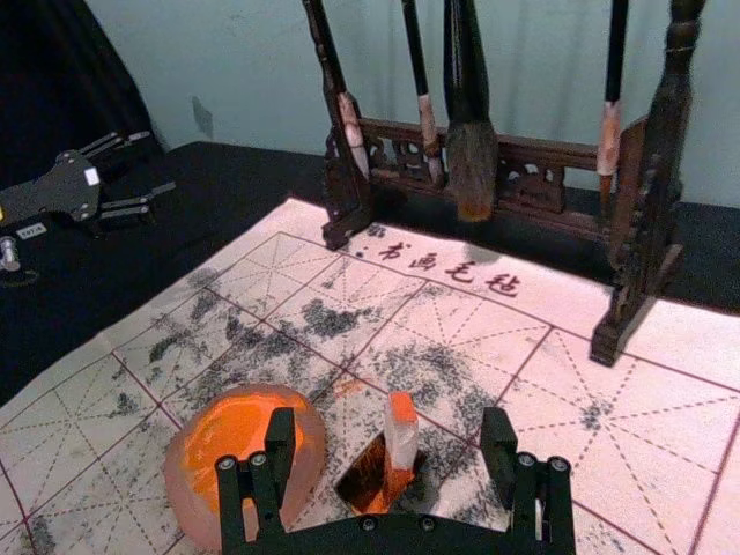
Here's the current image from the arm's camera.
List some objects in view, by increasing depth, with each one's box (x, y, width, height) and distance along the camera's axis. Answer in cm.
1. white orange eraser block: [384, 392, 35, 79], 18.0 cm
2. white calligraphy felt mat: [0, 200, 740, 355], 22.1 cm
3. calligraphy brush: [597, 0, 32, 221], 22.5 cm
4. calligraphy brush: [444, 0, 54, 222], 27.0 cm
5. orange paint dish: [164, 384, 162, 166], 27.6 cm
6. calligraphy brush: [401, 0, 43, 187], 31.4 cm
7. calligraphy brush: [304, 0, 66, 179], 35.9 cm
8. wooden brush rack: [303, 0, 401, 365], 38.3 cm

